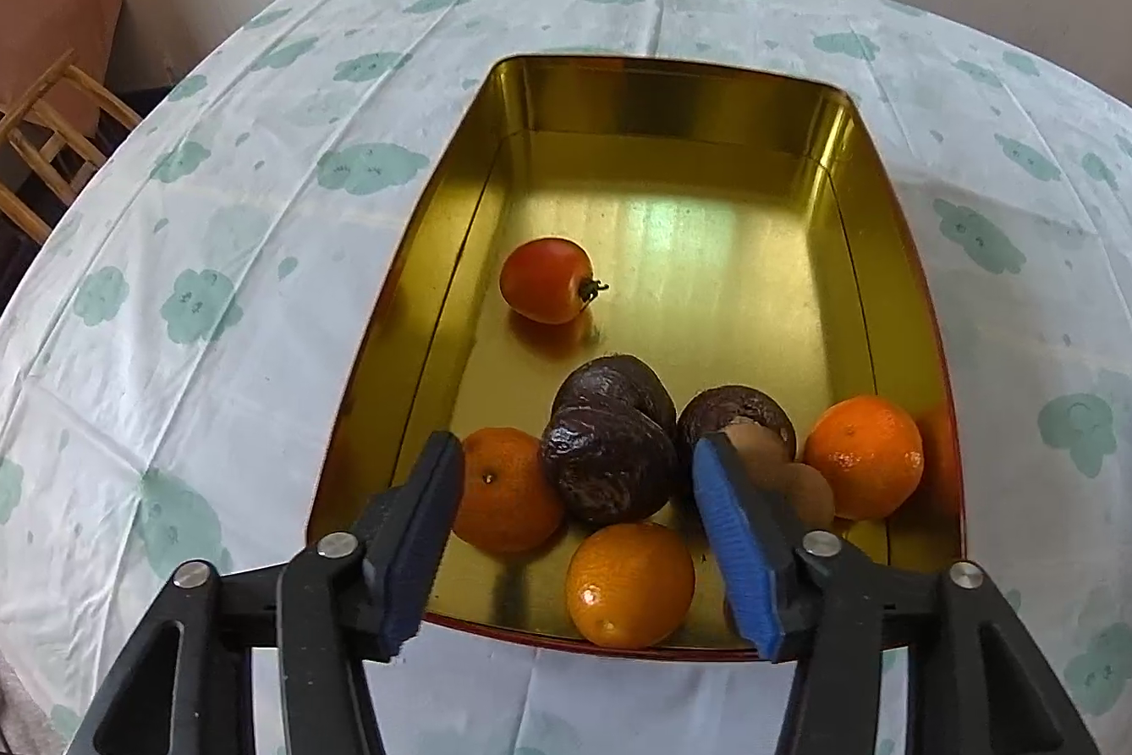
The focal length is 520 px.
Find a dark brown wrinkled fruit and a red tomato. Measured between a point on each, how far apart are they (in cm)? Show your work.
Dark brown wrinkled fruit: pixel (607, 458), depth: about 12.4 cm
Red tomato: pixel (546, 282), depth: about 18.0 cm
Offset in the image plane: about 4.9 cm
Depth offset = 18.0 - 12.4 = 5.6 cm
Distance = sqrt(offset in the image plane^2 + depth offset^2) = sqrt(4.9^2 + 5.6^2) = 7.4 cm
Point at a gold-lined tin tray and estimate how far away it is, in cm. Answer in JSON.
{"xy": [730, 201], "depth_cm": 23.1}
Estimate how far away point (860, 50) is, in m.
0.33
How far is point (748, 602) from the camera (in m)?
0.07
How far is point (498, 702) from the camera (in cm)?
12.2
